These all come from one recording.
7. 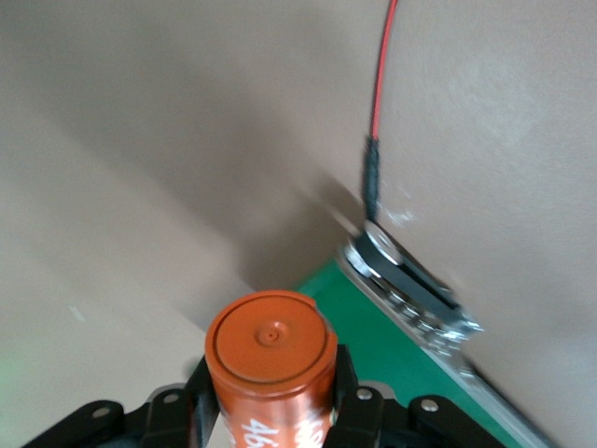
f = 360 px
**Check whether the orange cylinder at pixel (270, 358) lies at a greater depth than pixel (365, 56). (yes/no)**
no

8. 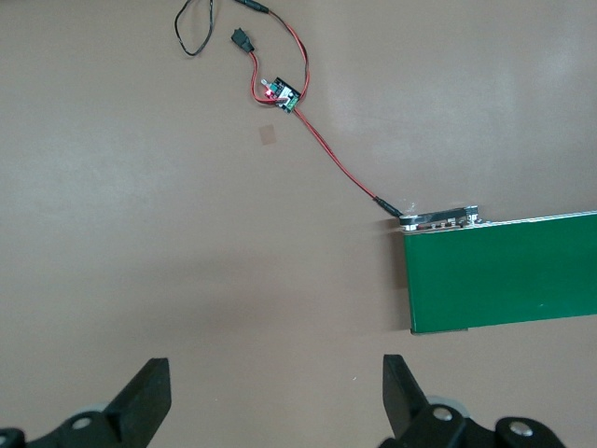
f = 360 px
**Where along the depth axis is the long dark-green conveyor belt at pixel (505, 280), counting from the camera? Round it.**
52 centimeters.

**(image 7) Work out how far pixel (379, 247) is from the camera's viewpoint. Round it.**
About 20 centimeters from the camera.

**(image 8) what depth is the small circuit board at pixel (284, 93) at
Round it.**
56 centimeters or so.

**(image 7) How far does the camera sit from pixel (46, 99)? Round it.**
Its depth is about 25 centimeters.

